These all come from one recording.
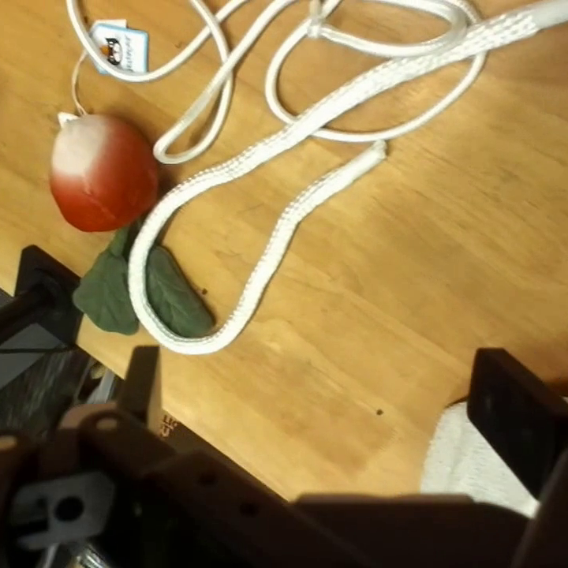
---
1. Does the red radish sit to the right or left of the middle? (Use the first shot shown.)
Left
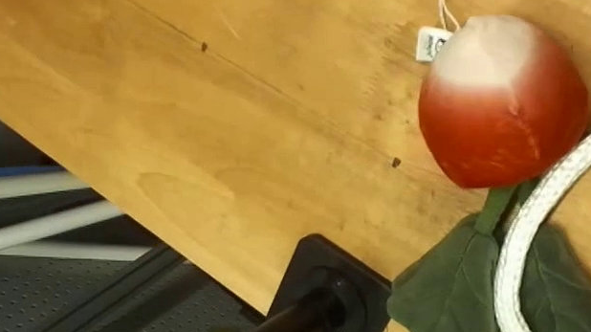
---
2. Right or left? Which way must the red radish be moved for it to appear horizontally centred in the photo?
Left
